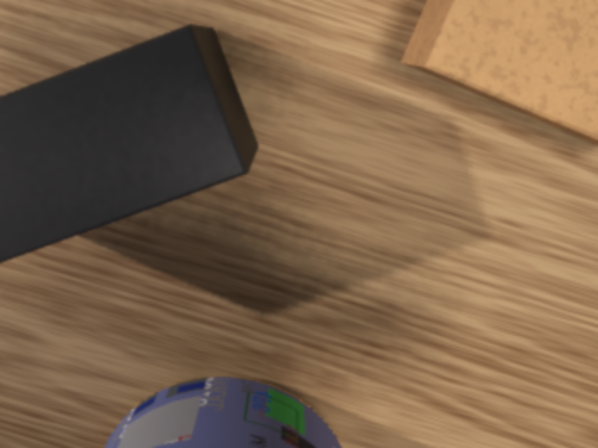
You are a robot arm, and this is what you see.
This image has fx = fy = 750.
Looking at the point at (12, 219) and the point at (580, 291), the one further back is the point at (580, 291).
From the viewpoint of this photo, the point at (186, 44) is 14.9cm away.
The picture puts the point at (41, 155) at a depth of 15.5cm.
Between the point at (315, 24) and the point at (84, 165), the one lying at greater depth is the point at (315, 24).
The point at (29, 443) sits 21.9cm from the camera.
